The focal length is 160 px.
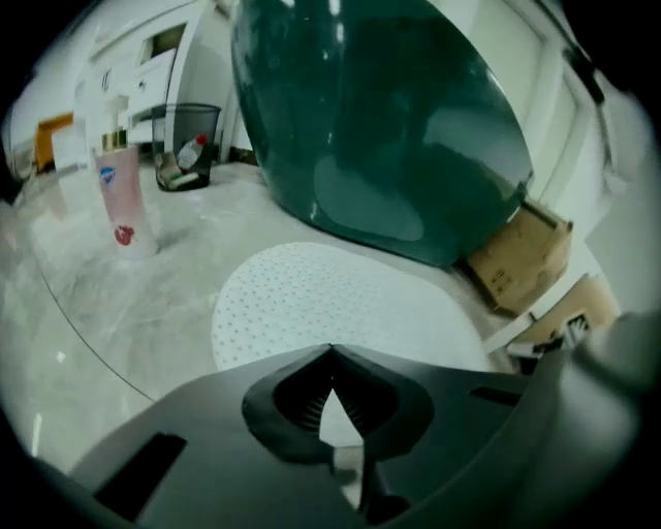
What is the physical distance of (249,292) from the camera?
248 mm

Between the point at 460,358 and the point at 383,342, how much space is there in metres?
0.25

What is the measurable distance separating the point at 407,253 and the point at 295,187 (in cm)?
41.8

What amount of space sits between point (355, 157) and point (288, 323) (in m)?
0.33

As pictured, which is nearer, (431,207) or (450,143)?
(450,143)

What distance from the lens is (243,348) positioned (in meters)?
0.18

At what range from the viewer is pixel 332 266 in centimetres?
37.6

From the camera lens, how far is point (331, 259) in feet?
1.28

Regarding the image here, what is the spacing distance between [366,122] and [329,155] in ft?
0.31

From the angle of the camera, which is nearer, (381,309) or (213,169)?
(381,309)

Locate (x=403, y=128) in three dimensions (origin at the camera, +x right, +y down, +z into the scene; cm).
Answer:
(14.0, -26.5, 22.8)

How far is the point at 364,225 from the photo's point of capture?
0.41 metres

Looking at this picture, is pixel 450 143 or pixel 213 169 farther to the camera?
pixel 213 169

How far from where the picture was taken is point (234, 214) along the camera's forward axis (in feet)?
1.25

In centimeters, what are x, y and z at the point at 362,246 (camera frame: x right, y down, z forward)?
(10.2, -6.2, 49.9)

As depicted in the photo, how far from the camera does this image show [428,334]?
326 mm

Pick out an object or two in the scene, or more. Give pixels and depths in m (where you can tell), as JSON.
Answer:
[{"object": "tub", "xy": [383, 115]}, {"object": "mat", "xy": [342, 300], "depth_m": 0.315}, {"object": "black wire bin", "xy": [186, 146]}]

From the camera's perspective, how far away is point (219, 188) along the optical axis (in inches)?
18.27
